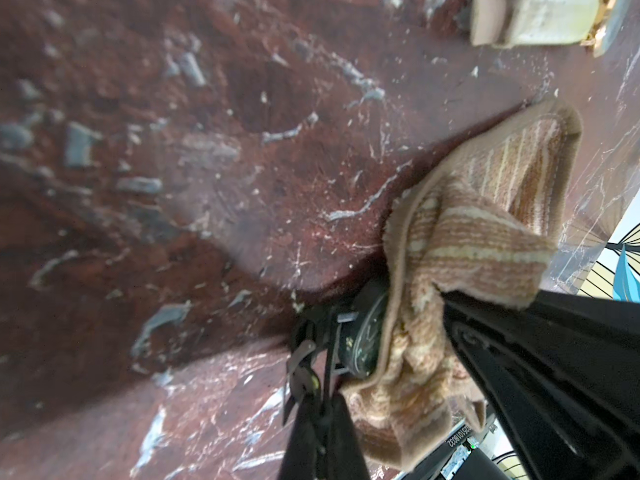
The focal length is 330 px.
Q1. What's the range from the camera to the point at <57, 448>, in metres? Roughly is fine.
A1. 0.08 metres

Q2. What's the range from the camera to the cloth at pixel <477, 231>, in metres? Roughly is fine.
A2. 0.10 metres

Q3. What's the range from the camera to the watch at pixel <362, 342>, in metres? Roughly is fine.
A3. 0.11 metres

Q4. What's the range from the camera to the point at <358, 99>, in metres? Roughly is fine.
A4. 0.09 metres

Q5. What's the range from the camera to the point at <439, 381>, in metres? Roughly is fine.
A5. 0.13 metres

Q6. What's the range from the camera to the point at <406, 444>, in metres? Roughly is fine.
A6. 0.14 metres

